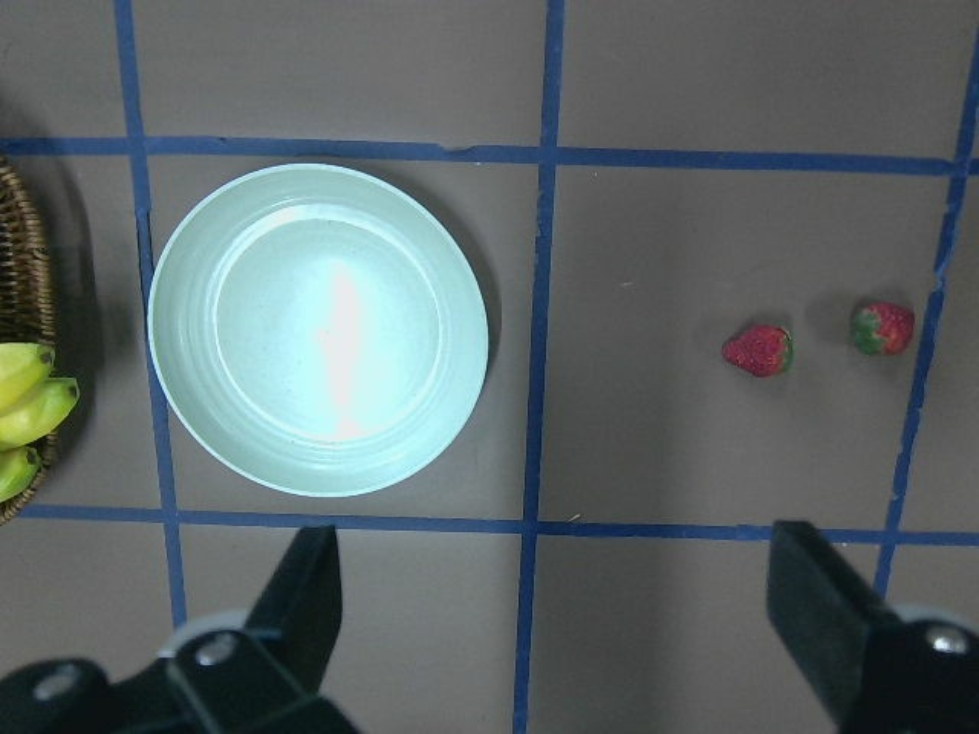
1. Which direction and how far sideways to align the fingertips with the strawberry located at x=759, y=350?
Right by 13.2 cm.
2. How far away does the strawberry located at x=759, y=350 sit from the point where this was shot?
About 41.3 cm.
